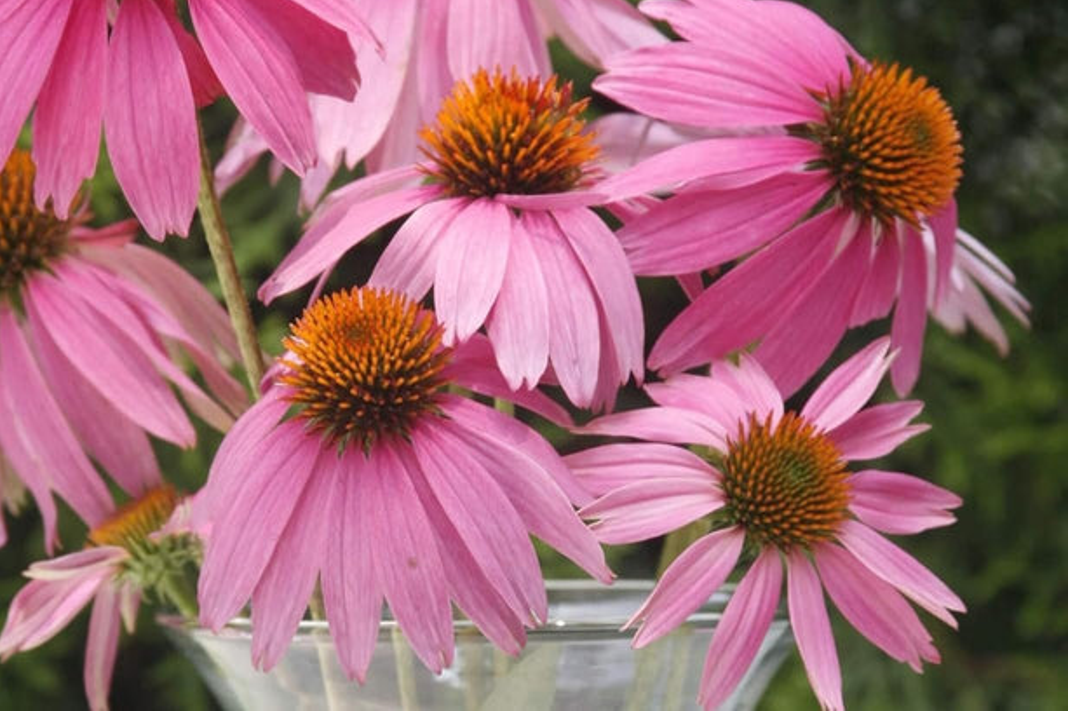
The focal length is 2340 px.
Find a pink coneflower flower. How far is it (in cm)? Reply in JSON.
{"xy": [126, 18], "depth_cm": 34.4}
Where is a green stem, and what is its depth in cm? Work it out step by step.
Location: (229, 272)
Opposite edges: (197, 122), (253, 401)
Size in pixels = sqrt((253 - 197)^2 + (401 - 122)^2) = 285 px
Real size ≈ 4.3 cm
Distance = focal length * real size / size in pixels = 2340 * 4.3 / 285 = 35.3 cm
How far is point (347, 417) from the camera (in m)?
0.338
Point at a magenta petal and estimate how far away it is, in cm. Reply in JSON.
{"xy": [152, 119], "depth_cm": 33.6}
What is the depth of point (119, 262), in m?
0.401
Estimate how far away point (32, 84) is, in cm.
33.8
